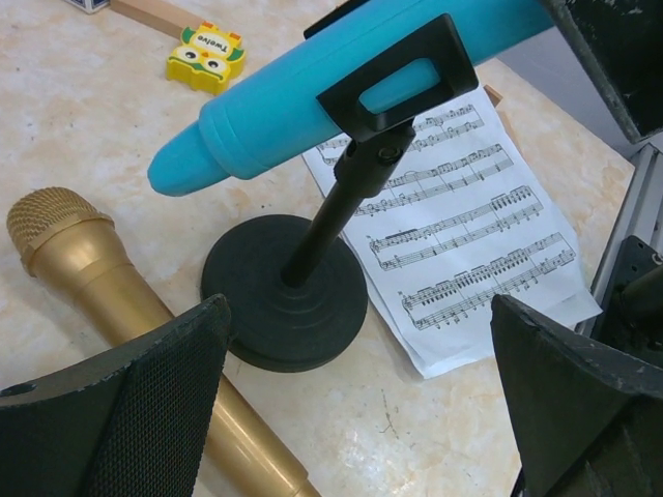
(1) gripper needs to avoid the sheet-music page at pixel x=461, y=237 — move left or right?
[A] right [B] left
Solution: [B]
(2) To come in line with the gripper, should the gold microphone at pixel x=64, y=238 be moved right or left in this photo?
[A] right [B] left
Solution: [A]
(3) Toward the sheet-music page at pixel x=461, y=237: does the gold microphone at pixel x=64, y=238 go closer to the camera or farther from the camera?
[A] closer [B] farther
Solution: [B]
